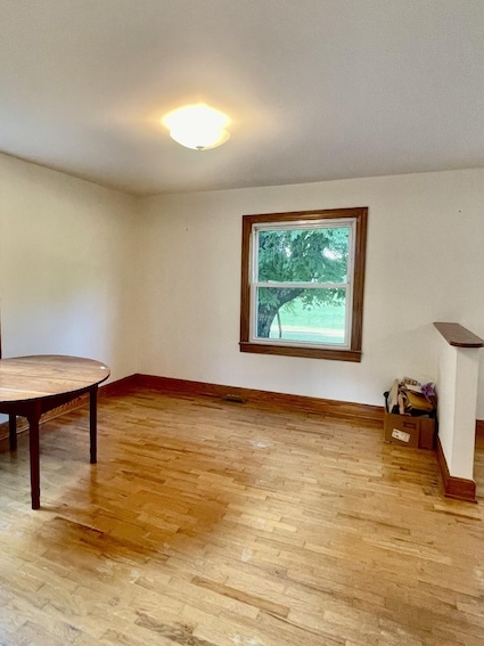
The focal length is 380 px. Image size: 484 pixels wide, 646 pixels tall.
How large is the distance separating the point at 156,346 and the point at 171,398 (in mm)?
726

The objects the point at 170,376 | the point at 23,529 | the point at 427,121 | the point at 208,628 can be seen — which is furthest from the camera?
the point at 170,376

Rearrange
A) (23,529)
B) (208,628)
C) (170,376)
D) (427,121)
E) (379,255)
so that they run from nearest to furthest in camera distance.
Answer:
(208,628) → (23,529) → (427,121) → (379,255) → (170,376)

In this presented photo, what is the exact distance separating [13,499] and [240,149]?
9.44 ft

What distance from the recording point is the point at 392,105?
217 cm

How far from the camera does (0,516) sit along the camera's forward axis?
2.09 metres

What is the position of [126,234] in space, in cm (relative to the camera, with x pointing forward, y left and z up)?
(449, 143, 110)

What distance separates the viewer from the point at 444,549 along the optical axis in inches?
82.6

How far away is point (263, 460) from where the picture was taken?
2.96 m

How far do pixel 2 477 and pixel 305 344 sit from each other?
3.00m

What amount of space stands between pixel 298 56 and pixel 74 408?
11.9 ft

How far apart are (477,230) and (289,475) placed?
2708 millimetres

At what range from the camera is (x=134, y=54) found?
1.55 m

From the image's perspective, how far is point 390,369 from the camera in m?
3.90

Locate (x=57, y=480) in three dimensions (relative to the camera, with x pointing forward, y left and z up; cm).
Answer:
(249, 127, -107)

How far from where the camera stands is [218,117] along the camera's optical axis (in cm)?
217

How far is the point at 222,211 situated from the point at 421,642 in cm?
383

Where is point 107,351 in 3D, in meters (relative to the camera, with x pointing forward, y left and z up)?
(4.33, 1.60, -0.33)

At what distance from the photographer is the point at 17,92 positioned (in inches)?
74.6

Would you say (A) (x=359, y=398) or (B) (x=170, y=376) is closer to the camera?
(A) (x=359, y=398)

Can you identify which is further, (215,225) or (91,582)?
(215,225)

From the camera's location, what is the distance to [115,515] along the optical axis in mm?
2161

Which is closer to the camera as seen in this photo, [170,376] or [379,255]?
[379,255]
